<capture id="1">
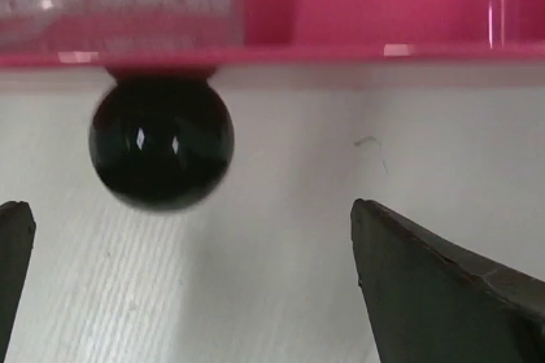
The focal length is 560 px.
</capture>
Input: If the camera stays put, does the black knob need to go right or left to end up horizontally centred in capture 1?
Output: right
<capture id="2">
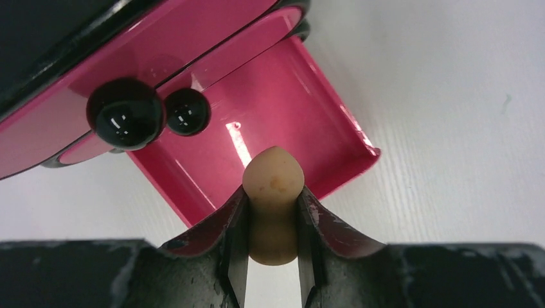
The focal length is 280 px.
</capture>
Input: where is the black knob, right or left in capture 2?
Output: left
